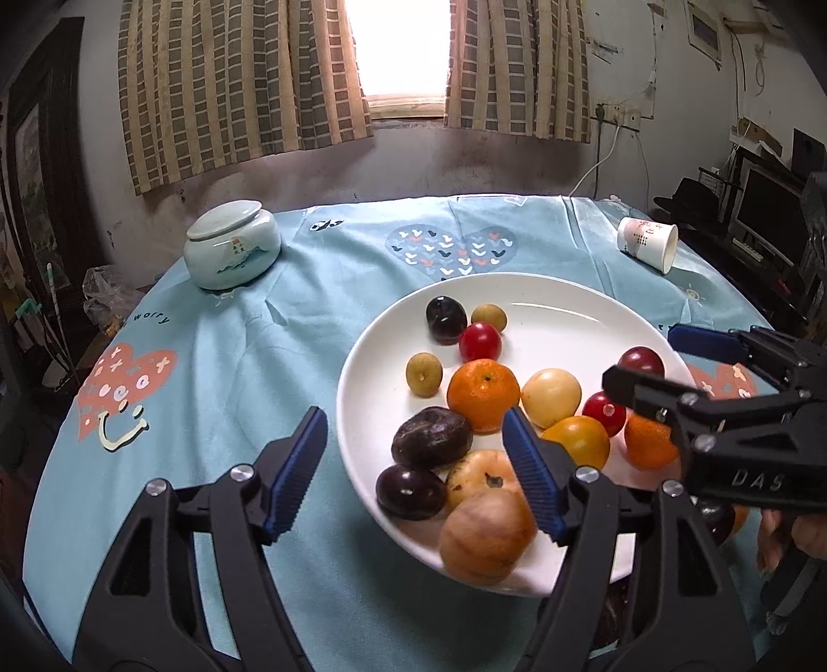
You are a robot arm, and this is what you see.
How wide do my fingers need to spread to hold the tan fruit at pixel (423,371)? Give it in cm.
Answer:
I'd put it at 2.4 cm.
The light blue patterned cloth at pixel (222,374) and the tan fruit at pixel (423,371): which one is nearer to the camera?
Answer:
the tan fruit
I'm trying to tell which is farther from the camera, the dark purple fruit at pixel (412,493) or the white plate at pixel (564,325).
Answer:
The white plate, I'd say.
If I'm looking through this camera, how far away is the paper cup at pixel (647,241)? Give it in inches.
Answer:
About 13.0 in from the camera.
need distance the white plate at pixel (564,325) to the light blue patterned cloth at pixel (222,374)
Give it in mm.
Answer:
It's about 298 mm.
